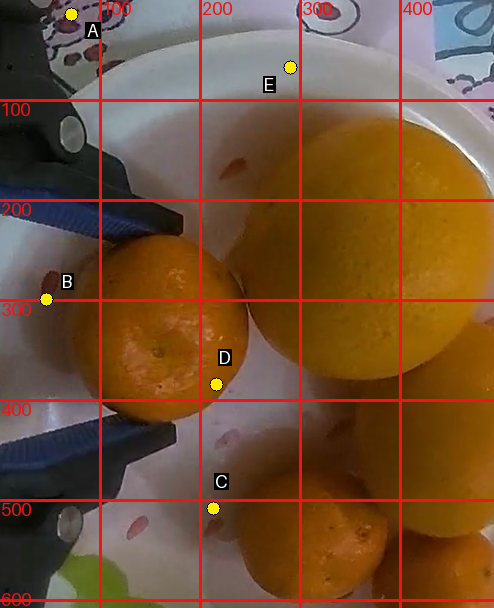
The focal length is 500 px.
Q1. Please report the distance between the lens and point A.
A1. Point A lies at roughly 11.0 centimeters from the camera.

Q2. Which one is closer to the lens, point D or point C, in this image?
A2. Checking point D against point C, the one with less depth is point D.

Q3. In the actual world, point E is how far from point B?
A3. Going straight from point E to point B covers 8.6 centimeters.

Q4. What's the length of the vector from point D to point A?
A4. Point D and point A sit about 10.3 centimeters from each other.

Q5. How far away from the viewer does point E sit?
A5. Point E is at a depth of 11.3 centimeters.

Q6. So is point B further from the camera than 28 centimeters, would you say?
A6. no

